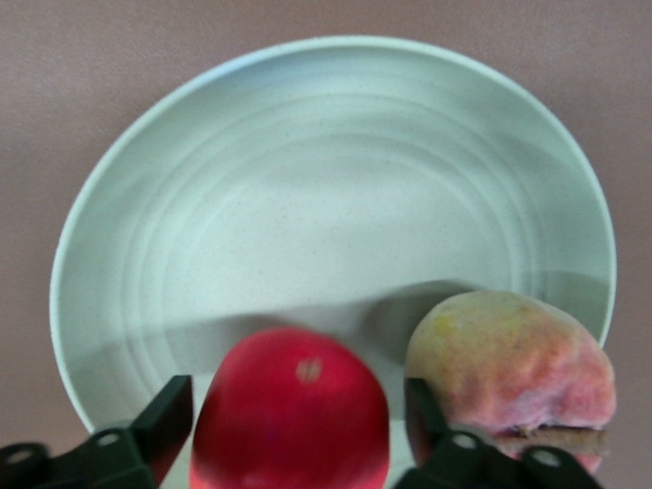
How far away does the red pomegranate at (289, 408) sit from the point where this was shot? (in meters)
It's about 0.128 m away.
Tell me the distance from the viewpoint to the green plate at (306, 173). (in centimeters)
About 15.9 cm.
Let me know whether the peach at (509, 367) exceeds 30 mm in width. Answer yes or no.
yes
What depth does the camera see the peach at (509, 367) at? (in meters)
Maybe 0.130 m.
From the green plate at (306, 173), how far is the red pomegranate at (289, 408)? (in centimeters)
Roughly 8.8 cm in a straight line.
